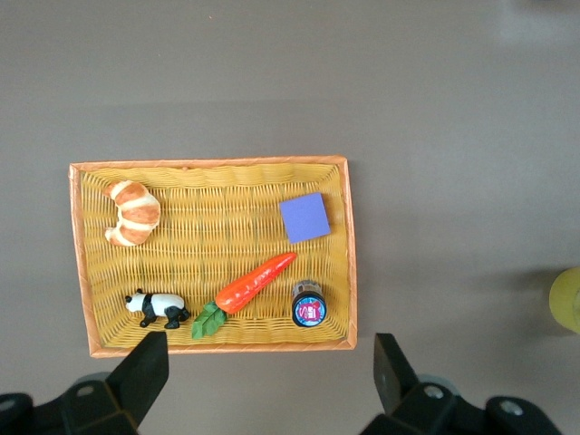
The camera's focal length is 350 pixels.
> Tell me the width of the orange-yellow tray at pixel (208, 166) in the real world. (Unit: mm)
279 mm
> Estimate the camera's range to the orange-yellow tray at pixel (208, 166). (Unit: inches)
19.7 in
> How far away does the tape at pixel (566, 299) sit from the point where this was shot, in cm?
55.2 cm
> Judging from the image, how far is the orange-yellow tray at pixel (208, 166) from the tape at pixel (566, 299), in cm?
59.2 cm
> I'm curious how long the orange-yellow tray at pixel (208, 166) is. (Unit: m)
0.398 m
